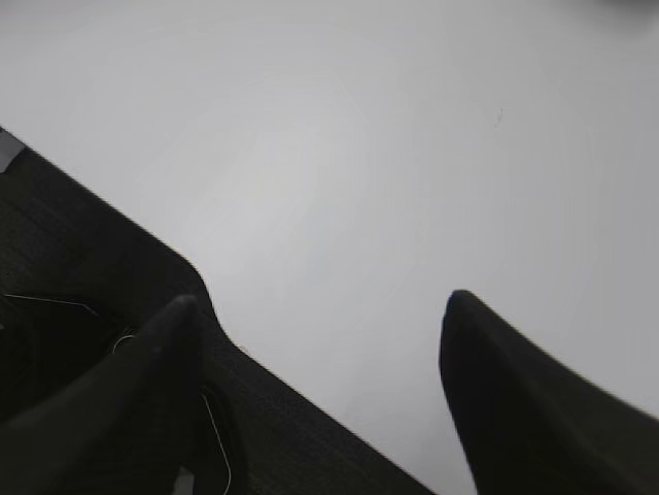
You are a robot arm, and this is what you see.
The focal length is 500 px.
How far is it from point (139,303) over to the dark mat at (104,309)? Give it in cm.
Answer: 6.7 cm.
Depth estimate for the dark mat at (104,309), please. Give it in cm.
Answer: 87.9 cm.
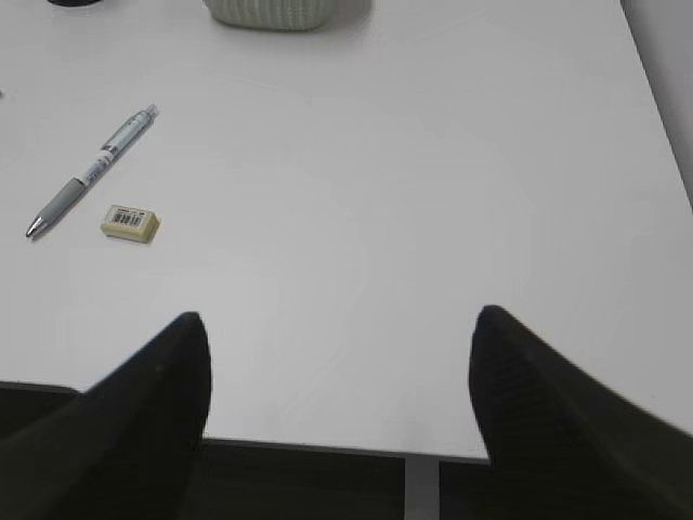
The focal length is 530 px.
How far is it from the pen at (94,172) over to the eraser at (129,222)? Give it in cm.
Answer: 6.3 cm.
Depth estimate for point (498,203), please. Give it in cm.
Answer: 40.9 cm.
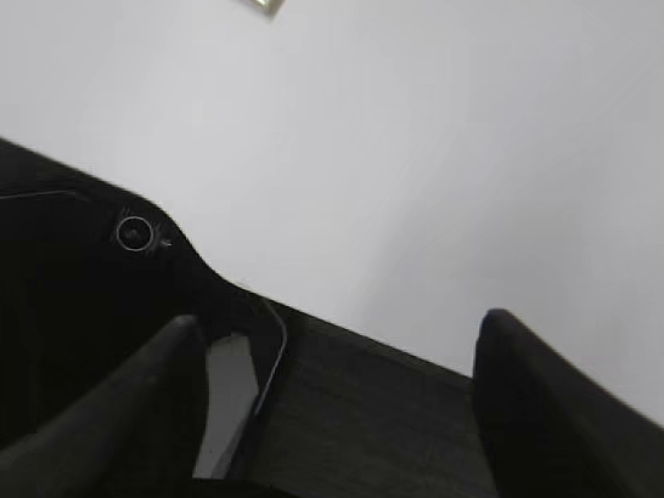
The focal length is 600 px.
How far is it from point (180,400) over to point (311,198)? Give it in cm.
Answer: 20.1 cm.
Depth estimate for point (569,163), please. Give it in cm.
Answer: 29.4 cm.
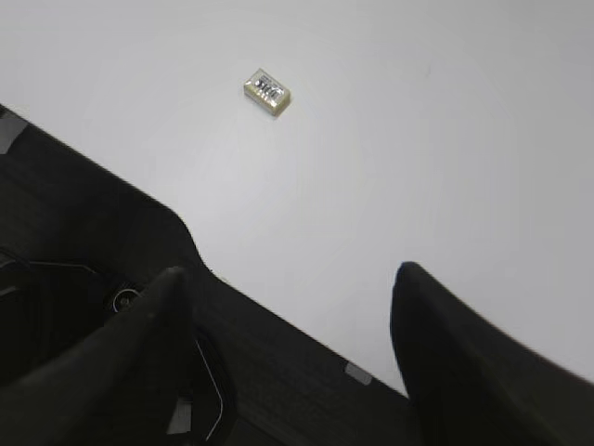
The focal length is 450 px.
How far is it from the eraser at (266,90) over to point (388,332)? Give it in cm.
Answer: 20.0 cm.
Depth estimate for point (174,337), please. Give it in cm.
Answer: 10.3 cm.
